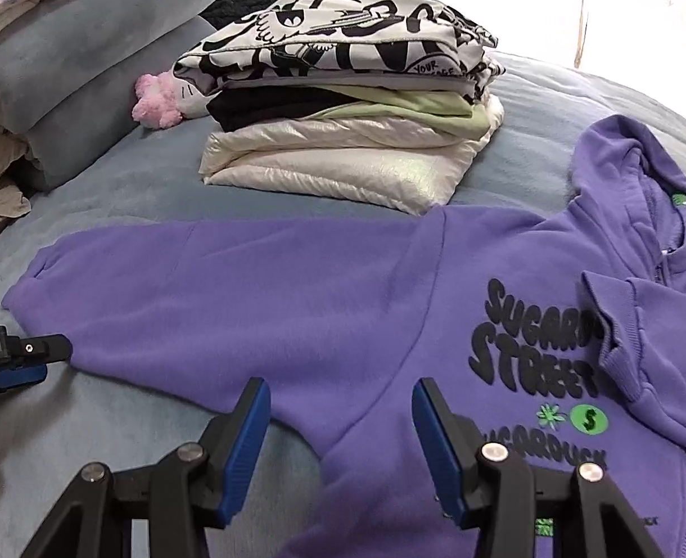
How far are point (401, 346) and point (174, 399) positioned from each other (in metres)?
0.14

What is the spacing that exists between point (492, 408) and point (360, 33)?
29.6cm

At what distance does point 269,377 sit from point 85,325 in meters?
0.16

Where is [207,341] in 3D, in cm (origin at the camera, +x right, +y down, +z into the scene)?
(-7.9, 3.6, 18.8)

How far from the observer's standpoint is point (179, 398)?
179 millimetres

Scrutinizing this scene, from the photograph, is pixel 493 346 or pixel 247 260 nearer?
pixel 493 346

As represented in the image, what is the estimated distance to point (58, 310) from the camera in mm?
220

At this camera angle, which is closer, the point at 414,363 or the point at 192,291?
the point at 414,363

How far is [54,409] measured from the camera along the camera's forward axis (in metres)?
0.17

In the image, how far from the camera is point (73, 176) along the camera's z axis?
1.525ft

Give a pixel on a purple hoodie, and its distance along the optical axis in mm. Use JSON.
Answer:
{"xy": [373, 314], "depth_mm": 200}

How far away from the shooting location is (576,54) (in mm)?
749

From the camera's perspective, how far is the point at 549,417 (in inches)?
6.01

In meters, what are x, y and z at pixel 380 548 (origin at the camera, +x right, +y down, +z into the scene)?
(0.016, 0.115, 0.115)

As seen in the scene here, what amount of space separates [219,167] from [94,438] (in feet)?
0.97

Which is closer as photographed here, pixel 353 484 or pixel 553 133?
pixel 353 484

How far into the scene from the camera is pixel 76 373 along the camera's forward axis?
18.8 cm

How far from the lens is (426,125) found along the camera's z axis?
0.27 m
